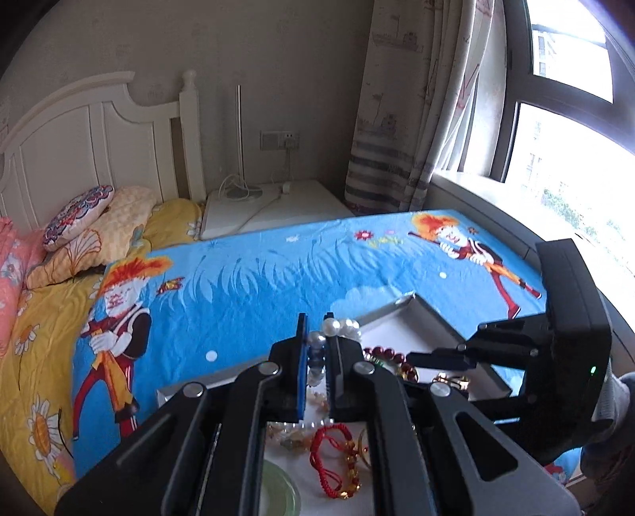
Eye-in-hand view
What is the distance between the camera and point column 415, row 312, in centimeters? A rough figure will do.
27 centimeters.
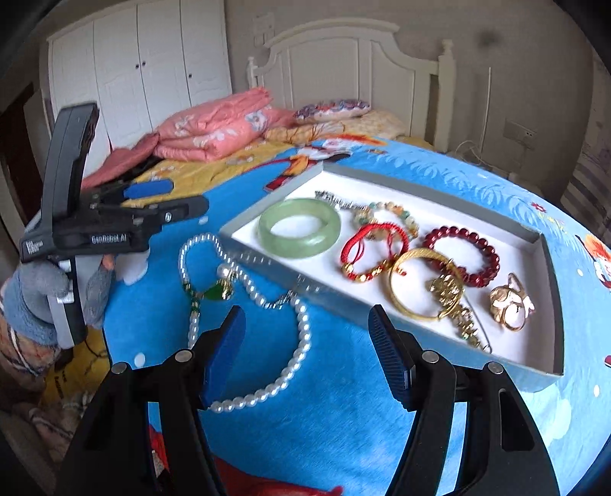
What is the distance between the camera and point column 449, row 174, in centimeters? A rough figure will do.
33 centimeters.
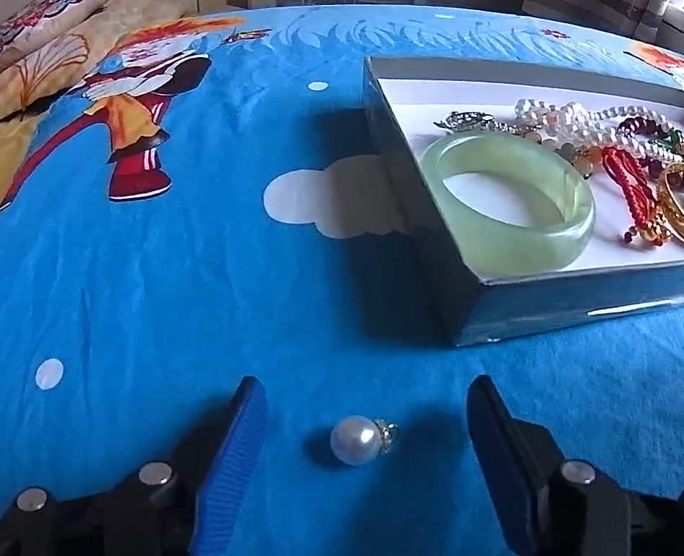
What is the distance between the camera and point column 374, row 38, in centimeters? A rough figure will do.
34 centimeters.
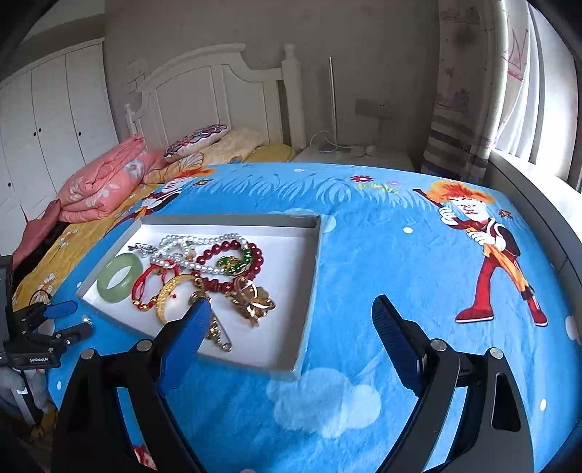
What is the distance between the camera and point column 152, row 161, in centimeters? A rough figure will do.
109 centimeters.
